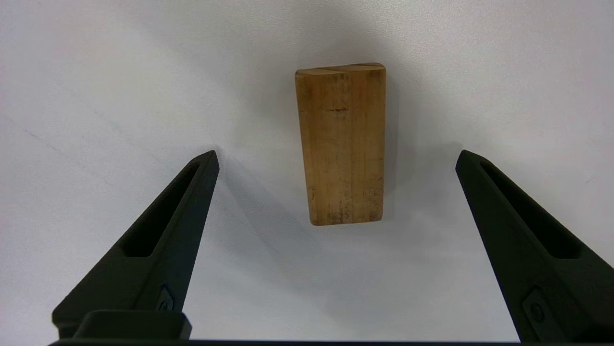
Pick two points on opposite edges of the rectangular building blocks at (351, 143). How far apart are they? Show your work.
Physical size ≈ 3.1 cm
Opposite edges: (302, 148), (384, 141)
Apparent size = √((384 - 302)² + (148 - 141)²) = 82 px
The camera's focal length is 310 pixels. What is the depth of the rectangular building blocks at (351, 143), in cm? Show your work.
Distance = focal length · physical size / apparent size = 310 · 3.1 / 82 = 11.7 cm
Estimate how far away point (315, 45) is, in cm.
12.2
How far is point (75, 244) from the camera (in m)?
0.161
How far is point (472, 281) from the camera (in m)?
0.186
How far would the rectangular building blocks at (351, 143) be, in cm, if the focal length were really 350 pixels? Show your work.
Distance = focal length · physical size / apparent size = 350 · 3.1 / 82 = 13.2 cm
